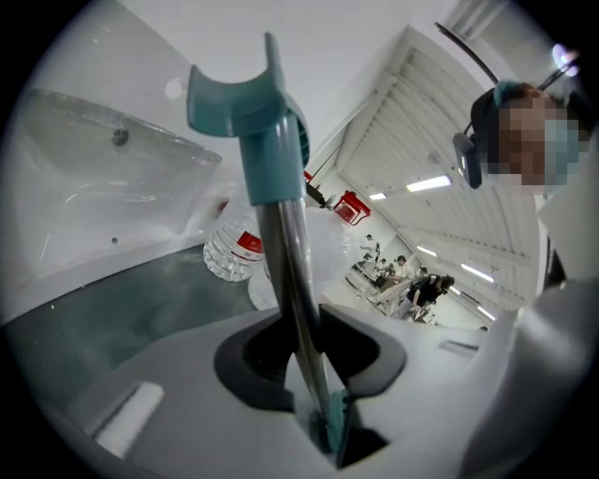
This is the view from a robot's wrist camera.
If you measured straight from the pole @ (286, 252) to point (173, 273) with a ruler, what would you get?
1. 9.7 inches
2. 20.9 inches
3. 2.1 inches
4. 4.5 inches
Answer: 2
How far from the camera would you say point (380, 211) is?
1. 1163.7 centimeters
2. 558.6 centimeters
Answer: 2
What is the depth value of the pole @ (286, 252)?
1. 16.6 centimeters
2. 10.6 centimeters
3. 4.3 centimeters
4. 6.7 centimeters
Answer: 4
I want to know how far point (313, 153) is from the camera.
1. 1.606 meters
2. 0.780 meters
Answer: 1
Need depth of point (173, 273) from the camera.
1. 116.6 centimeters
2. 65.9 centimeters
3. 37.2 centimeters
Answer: 3
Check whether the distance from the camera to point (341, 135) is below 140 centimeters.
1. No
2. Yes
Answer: 1
